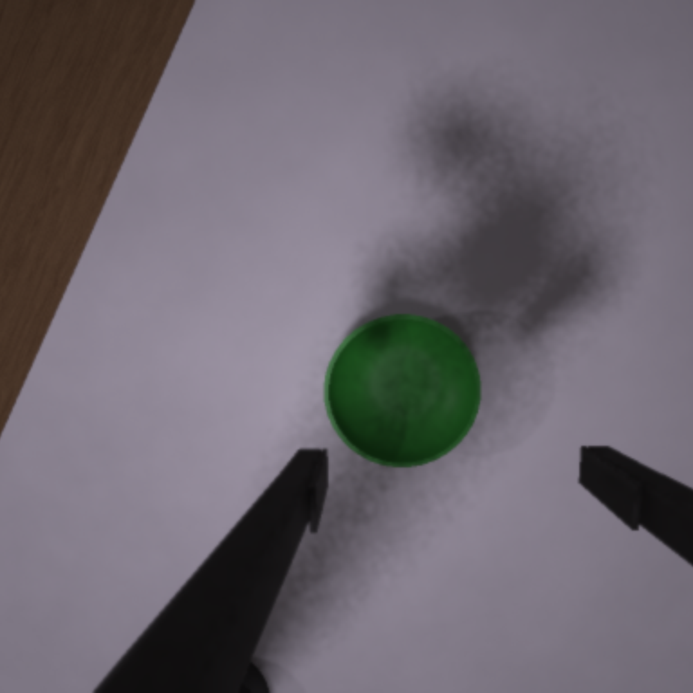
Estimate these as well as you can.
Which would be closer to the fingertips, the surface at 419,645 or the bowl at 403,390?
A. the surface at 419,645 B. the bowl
B
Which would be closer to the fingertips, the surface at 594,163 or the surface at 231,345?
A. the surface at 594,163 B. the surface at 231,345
B
